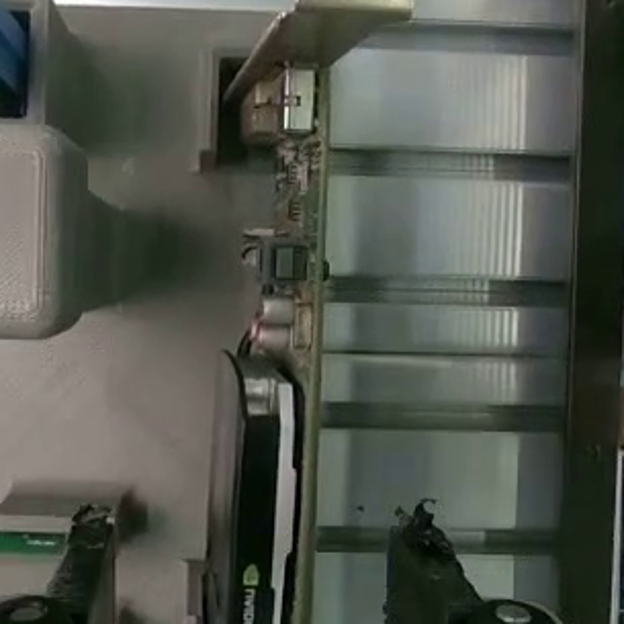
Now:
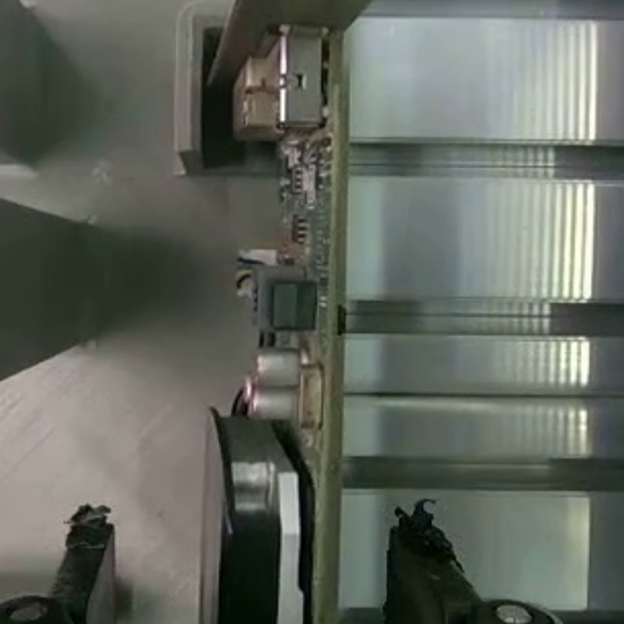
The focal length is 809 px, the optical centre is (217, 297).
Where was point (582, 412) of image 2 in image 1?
[512, 367]
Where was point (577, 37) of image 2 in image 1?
[510, 68]
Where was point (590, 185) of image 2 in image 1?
[519, 185]
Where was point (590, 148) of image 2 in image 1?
[520, 156]
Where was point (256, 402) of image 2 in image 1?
[261, 336]
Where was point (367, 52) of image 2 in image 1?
[345, 75]
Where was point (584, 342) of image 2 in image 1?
[513, 311]
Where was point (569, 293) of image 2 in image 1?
[503, 272]
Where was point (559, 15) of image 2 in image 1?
[496, 50]
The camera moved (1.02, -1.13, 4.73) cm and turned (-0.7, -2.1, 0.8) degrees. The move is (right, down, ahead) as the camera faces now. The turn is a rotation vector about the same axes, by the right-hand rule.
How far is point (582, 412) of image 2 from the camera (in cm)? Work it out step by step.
In image 1: (512, 367)
Lens distortion: small
Corrected for the turn = (512, 367) rotated by (0.7, 2.1, -0.8) degrees = (547, 354)
Disparity in y = 354 − 412 = -58 px
Pixels from centre = 354 − 297 = 57 px
Depth = (focal length × move down − pixels from centre × move ahead) / disparity = (809 × (-1.13) − 57 × 4.73) / (-58) = (-914.17 − 269.61) / (-58) = -1183.78 / (-58) = 20.4 cm
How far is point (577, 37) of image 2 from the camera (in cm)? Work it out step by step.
In image 1: (510, 68)
Lens distortion: small
Corrected for the turn = (510, 68) rotated by (0.7, 2.1, -0.8) degrees = (542, 50)
Disparity in x = 542 − 577 = -35 px
Pixels from centre = 542 − 217 = 325 px
Depth = (focal length × move right − pixels from centre × move ahead) / disparity = (809 × 1.02 − 325 × 4.73) / (-35) = (825.18 − 1537.25) / (-35) = -712.07 / (-35) = 20.3 cm
